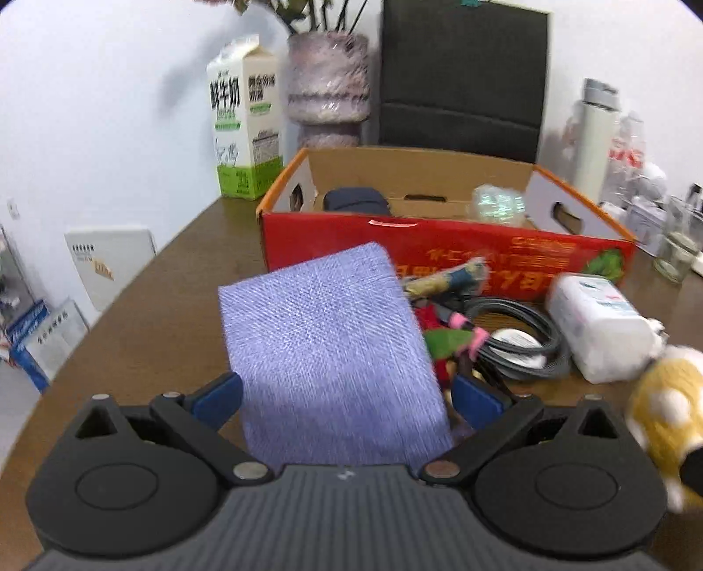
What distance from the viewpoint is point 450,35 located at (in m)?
0.34

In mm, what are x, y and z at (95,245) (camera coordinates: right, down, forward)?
(-765, -146, 771)

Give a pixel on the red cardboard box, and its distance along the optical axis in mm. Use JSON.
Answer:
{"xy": [443, 255], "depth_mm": 221}

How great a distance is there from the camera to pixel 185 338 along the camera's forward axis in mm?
215

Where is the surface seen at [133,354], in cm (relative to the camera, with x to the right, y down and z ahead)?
(-15.6, 4.4, 20.0)

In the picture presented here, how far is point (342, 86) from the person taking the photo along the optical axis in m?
0.40

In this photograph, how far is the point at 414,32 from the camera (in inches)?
13.70

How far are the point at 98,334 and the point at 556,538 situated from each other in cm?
30.1

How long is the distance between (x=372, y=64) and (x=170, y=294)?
460mm

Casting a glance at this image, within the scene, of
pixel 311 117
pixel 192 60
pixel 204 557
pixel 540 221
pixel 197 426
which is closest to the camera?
pixel 204 557

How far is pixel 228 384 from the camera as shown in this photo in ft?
0.40

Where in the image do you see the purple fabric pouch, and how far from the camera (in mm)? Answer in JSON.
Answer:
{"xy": [324, 352], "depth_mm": 153}

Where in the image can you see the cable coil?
(518,341)

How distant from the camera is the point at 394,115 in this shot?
0.42 metres

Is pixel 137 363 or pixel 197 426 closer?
pixel 197 426

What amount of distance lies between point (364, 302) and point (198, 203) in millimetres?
652

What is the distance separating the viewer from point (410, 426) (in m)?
0.13

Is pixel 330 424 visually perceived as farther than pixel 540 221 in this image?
No

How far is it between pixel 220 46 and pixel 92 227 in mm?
650

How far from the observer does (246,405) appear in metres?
0.14
